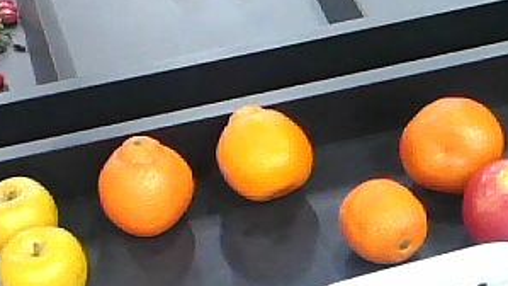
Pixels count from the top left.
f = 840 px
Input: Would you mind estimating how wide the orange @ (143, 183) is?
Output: 8.9 centimetres.
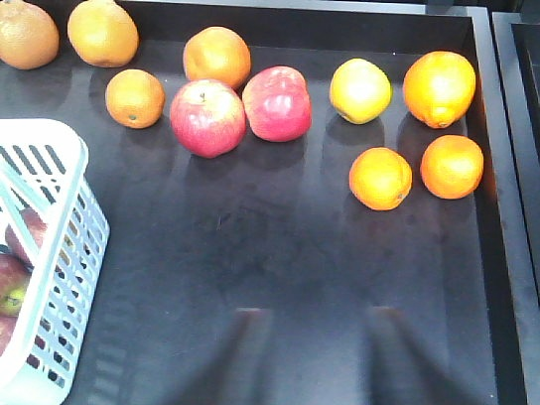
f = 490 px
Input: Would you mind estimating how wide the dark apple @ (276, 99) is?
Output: 8.2 centimetres.
